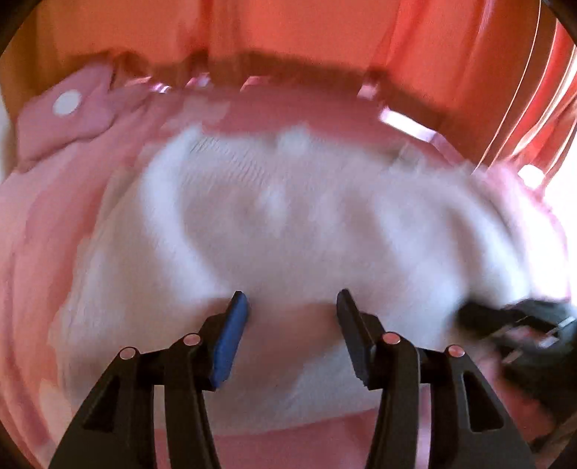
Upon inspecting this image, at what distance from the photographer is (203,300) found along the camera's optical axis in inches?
5.47

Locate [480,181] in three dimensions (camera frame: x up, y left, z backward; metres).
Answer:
(0.116, -0.417, -0.360)

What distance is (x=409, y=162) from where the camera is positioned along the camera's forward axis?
29.5 centimetres

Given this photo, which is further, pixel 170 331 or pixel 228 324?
pixel 170 331

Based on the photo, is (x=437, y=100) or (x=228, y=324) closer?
(x=228, y=324)

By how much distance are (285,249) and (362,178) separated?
0.442ft

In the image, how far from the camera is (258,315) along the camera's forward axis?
141mm

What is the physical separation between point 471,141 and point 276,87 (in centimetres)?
42.0

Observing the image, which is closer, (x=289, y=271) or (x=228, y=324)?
(x=228, y=324)

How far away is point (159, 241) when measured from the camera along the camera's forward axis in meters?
0.153

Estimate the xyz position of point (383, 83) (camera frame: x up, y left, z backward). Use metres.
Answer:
(0.334, -0.209, -0.396)

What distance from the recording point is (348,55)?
1.066 ft

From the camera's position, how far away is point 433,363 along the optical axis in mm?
67

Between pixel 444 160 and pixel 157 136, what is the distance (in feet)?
1.601

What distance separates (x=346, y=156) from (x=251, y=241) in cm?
17.0

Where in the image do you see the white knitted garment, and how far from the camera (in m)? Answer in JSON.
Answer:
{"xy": [291, 225], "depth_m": 0.189}

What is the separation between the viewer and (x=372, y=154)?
282mm

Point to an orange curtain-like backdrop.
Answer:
(291,27)

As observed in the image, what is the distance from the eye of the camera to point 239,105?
33.0 centimetres
